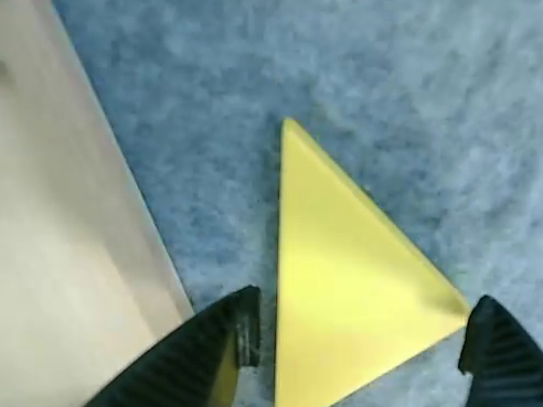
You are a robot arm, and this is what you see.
Prompt: please estimate depth for point (x=333, y=249)
Use a full sentence.
Response: The z-distance from the camera to point (x=333, y=249) is 4.4 in.

Prompt: What's the distance to point (x=180, y=211) from the camera position? Use a full sentence.
Response: The camera sees point (x=180, y=211) at a depth of 4.8 in.

Prompt: Is the gap between the camera and point (x=128, y=228) smaller than 1.8 in? Write 1 for yes and 0 for no.
Response: 0

